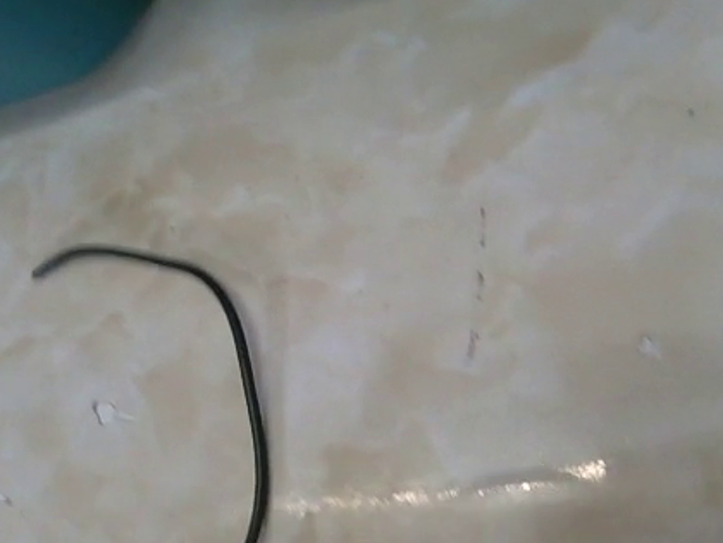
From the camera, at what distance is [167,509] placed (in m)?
0.19

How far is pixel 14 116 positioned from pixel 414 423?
0.19 m

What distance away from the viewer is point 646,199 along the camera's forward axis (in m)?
0.16

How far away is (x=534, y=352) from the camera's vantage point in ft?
0.52

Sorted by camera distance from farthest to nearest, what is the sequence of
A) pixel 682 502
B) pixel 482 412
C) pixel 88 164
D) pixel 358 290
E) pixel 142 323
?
pixel 88 164
pixel 142 323
pixel 358 290
pixel 482 412
pixel 682 502

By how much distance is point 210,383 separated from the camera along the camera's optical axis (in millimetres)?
191

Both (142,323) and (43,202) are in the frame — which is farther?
(43,202)

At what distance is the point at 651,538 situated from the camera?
13.8cm

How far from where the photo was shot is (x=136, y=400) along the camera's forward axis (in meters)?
0.20

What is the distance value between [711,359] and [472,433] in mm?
55

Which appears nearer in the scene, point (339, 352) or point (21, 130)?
point (339, 352)

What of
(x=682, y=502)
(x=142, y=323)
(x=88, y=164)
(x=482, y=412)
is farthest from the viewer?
(x=88, y=164)

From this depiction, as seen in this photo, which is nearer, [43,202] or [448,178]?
[448,178]

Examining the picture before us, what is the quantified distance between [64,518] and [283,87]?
0.477ft

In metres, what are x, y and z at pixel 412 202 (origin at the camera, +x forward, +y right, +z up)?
(0.180, 0.013, 0.018)

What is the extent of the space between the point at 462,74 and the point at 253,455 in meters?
0.12

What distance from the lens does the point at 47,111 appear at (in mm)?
245

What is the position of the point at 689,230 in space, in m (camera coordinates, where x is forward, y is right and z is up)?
(0.151, 0.073, 0.009)

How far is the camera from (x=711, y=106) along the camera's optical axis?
15.6 centimetres

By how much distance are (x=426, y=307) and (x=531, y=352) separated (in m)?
0.03

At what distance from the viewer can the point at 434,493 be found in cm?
15.8

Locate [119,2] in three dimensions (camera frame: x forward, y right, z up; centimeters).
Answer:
(21.9, -7.5, 8.3)

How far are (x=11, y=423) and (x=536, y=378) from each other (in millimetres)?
169
